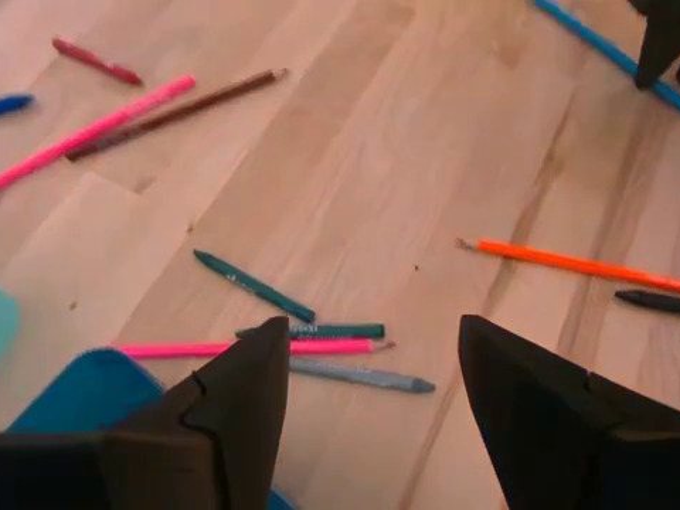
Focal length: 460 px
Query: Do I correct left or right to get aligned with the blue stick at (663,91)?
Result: right
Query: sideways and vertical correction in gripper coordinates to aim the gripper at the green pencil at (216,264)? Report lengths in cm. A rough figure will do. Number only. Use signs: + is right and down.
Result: (-9, 5)
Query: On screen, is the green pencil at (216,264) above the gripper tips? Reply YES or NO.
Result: YES
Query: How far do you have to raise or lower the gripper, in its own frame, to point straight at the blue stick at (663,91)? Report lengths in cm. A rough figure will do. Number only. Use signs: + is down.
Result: -6
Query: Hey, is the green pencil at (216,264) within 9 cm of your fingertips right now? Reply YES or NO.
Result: NO
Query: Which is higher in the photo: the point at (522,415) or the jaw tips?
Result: the jaw tips
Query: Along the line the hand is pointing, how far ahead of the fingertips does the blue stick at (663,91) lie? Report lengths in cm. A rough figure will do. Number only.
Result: 26
